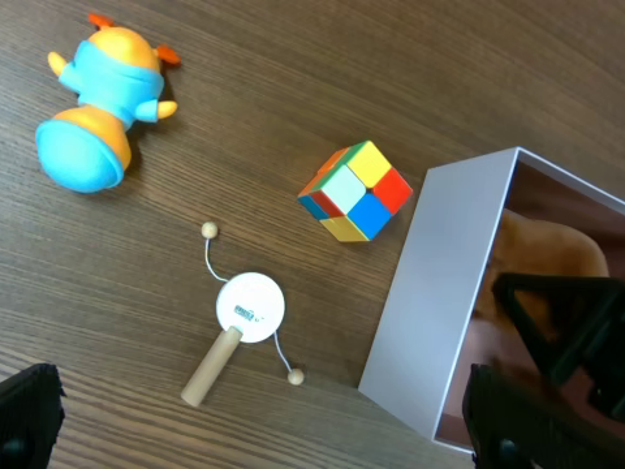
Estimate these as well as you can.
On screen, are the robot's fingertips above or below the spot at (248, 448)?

Above

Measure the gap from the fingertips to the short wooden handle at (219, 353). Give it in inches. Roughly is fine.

8 in

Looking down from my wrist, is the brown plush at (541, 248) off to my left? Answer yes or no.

No

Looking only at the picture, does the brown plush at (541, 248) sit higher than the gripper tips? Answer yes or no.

Yes

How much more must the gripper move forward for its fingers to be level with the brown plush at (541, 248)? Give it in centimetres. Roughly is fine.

21 cm

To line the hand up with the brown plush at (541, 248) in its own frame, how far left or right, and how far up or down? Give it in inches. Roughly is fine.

Right 8 in and down 3 in

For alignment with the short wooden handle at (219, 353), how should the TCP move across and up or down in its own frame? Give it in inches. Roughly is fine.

Left 1 in and down 5 in

